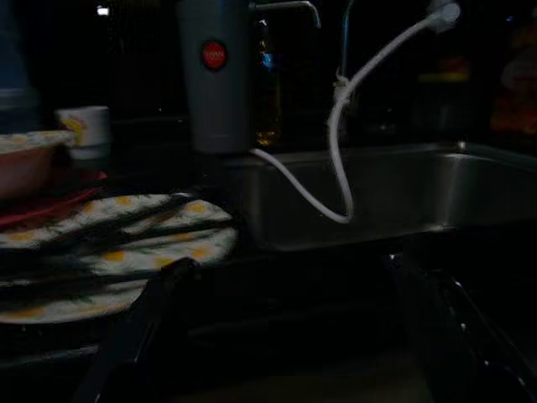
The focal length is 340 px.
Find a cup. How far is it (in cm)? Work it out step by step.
Pixel: (88, 122)
Edge pixels: (82, 107), (87, 158)
Size in the image = sqrt((87 - 82)^2 + (158 - 107)^2) = 51 px
Physical size: about 8.3 cm
Distance = focal length * physical size / size in the image = 340 * 8.3 / 51 = 55.3 cm
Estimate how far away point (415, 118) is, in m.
0.760
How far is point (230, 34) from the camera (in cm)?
51.9
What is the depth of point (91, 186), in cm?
36.9
